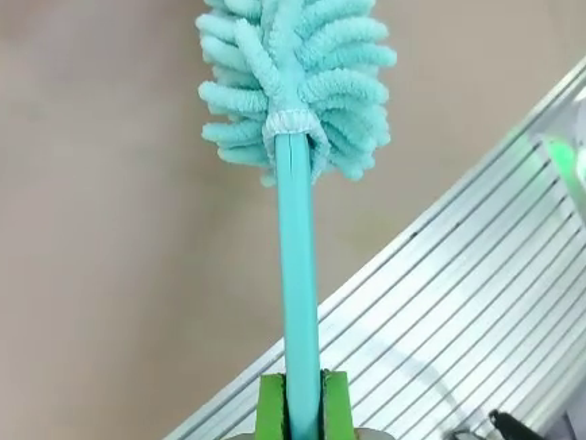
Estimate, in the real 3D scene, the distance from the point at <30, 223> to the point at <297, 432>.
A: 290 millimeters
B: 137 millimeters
A
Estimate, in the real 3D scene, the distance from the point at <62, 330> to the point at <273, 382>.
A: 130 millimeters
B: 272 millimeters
B
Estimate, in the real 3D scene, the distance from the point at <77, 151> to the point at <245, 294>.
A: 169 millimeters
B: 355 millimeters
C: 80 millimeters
A
